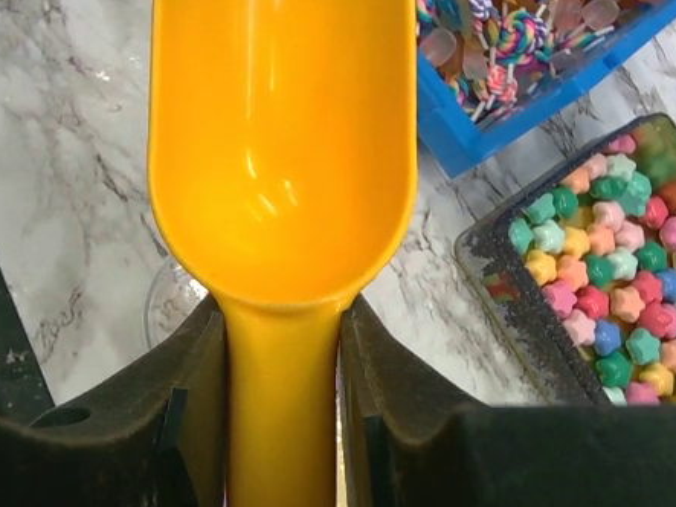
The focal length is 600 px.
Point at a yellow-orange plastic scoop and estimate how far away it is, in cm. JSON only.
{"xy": [281, 156], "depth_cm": 14.3}
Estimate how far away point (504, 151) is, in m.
0.42
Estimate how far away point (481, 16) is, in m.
0.36
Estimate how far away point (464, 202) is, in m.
0.40
